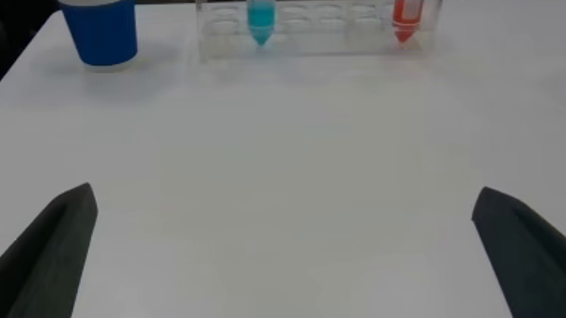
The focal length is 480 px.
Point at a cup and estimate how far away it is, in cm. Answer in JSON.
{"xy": [94, 30], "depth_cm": 44.7}
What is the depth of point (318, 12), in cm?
52.2
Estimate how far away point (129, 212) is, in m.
0.331
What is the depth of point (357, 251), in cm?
30.1
